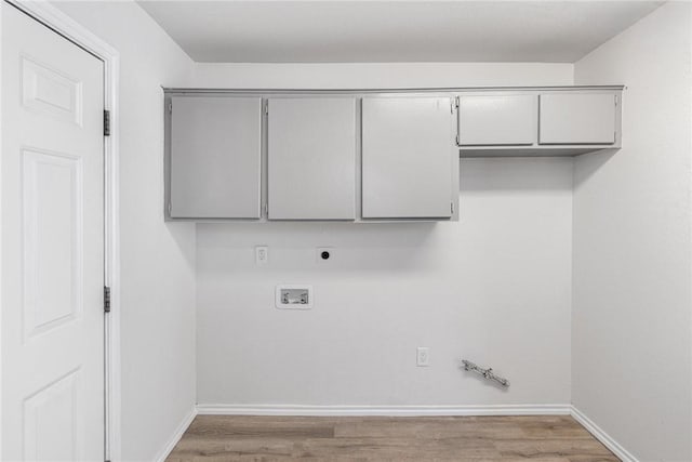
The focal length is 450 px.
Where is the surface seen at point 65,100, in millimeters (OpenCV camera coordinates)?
(-1030, -480, 1640)

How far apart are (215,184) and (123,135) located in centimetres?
63

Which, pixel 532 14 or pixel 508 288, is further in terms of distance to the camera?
pixel 508 288

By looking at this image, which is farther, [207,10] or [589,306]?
[589,306]

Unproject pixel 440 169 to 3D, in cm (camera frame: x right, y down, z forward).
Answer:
(56, -36, 262)

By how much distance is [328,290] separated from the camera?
10.1 feet

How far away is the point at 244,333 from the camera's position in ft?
10.1

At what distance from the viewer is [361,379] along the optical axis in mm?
3090

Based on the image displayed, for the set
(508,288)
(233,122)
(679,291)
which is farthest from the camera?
(508,288)

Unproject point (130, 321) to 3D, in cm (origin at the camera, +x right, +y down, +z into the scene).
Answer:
(-102, 43, 211)

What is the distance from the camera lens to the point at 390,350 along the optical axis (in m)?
3.09

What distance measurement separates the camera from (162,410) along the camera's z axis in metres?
2.53

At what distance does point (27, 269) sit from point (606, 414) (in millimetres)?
3059

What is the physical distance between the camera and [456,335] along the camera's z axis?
3088mm

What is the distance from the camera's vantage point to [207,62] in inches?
119

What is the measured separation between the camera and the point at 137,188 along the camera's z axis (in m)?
2.22

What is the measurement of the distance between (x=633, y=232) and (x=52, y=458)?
113 inches

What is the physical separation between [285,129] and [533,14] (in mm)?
1458

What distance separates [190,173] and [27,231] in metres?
1.20

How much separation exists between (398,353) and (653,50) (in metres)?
2.29

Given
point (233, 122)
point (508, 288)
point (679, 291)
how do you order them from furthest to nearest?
point (508, 288), point (233, 122), point (679, 291)

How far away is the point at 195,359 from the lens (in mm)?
3074
